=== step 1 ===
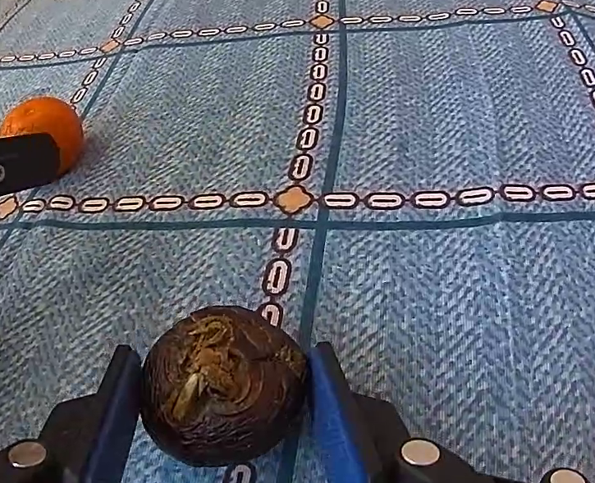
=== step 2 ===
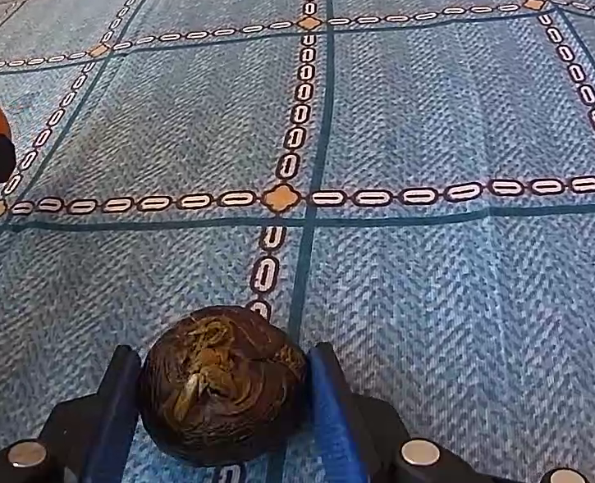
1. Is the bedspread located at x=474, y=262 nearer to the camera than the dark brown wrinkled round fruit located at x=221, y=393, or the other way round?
The dark brown wrinkled round fruit.
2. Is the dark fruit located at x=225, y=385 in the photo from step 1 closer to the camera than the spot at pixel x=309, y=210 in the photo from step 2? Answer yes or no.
Yes.
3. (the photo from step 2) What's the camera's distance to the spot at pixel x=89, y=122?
225 millimetres.
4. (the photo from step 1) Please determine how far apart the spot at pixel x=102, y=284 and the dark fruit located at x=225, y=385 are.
78 millimetres.
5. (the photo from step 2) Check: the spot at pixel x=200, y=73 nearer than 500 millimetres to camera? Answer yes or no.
Yes.
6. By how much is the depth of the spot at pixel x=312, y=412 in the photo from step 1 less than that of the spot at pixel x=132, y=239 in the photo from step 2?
55 millimetres.
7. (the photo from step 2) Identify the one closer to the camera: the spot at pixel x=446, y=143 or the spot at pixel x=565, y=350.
The spot at pixel x=565, y=350.
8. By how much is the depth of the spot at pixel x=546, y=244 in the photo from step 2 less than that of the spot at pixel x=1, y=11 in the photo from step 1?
195 millimetres.
